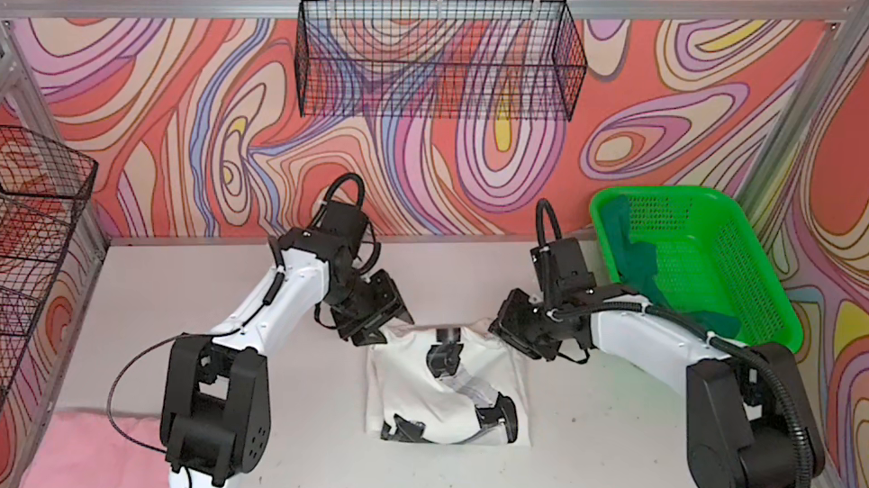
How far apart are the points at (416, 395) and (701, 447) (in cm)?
46.3
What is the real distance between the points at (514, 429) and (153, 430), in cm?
51.6
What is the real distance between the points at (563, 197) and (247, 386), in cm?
78.8
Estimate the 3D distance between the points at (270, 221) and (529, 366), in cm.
55.7
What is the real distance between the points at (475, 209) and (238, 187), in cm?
44.1
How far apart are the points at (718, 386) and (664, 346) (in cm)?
9.3
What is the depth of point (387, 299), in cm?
92.2
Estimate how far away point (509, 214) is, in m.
1.24
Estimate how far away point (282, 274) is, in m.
0.73
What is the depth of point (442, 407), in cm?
95.7
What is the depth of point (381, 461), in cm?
94.9
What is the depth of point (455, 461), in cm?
94.8
